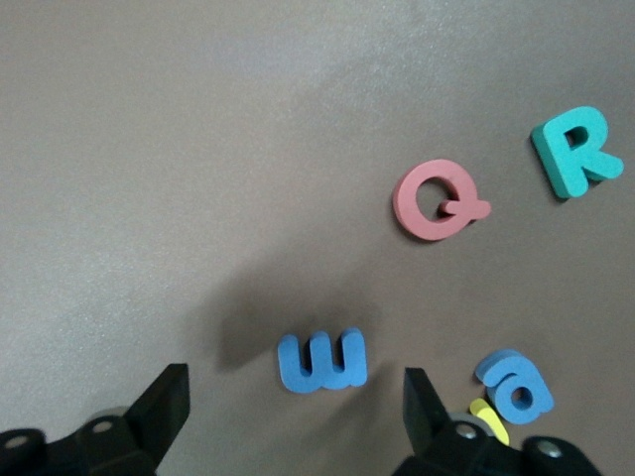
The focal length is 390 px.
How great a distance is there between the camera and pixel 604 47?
0.521 feet

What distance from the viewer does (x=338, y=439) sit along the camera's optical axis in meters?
0.176

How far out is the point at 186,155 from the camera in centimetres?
15.7

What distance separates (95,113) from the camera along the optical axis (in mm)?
153

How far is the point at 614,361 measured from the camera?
6.95 inches

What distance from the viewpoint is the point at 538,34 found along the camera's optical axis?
157mm

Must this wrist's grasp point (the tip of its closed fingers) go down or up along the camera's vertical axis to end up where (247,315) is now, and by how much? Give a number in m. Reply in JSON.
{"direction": "up", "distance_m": 0.030}

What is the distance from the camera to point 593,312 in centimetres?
17.3

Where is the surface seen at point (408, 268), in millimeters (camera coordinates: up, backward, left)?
(-11, -167, -38)

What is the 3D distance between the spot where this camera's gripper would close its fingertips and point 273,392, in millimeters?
14

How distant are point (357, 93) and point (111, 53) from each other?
3.89 inches

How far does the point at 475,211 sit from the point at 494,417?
9.3cm

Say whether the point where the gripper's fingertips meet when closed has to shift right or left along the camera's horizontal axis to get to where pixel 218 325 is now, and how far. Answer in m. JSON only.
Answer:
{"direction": "left", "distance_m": 0.034}

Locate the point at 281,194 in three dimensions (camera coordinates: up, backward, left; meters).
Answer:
(0.020, -0.161, 0.016)

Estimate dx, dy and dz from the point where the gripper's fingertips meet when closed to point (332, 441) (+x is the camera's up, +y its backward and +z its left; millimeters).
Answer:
(-30, -12, -16)

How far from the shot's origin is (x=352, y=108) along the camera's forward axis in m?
0.158

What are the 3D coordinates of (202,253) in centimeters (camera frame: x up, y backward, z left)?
(-0.5, -16.2, 5.0)

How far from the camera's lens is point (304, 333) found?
169 millimetres

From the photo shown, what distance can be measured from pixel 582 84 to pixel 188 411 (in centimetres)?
21.1

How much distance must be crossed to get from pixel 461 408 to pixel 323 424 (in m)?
0.064

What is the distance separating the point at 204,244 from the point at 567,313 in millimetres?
164

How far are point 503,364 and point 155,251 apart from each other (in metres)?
0.157
